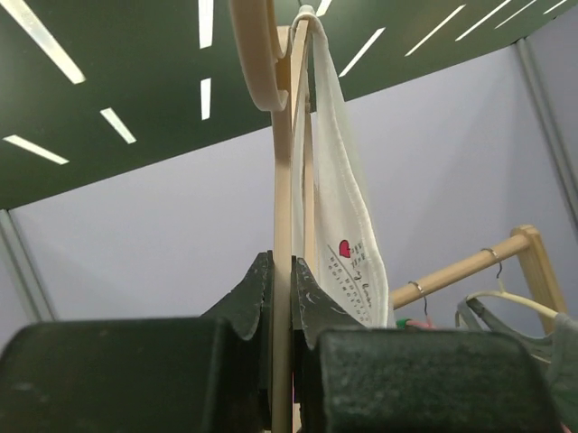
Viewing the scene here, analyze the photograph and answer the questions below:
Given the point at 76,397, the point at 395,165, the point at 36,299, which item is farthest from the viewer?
the point at 395,165

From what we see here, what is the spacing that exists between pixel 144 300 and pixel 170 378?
756 millimetres

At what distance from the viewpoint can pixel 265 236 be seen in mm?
766

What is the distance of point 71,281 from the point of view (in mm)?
698

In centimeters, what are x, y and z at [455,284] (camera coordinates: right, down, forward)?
(39.0, 15.3, 82.5)

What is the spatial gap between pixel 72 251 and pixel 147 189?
0.627 feet

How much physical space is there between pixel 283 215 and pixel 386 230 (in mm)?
701

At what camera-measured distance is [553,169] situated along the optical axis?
2.921 feet

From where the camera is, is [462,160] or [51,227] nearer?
[51,227]

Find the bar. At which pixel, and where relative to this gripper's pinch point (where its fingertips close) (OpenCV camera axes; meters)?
[282, 181], offset (-0.001, -0.034, -0.008)

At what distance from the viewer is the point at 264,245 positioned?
76.4 centimetres

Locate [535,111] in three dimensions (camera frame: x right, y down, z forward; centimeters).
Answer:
(62.1, -27.6, 88.3)

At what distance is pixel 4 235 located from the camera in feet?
2.102

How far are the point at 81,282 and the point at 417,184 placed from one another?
0.755 metres

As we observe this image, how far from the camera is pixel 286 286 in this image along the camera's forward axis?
121 millimetres

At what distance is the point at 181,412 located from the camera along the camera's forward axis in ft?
0.117

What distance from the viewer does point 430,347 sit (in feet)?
0.109

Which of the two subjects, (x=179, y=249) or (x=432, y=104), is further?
(x=432, y=104)
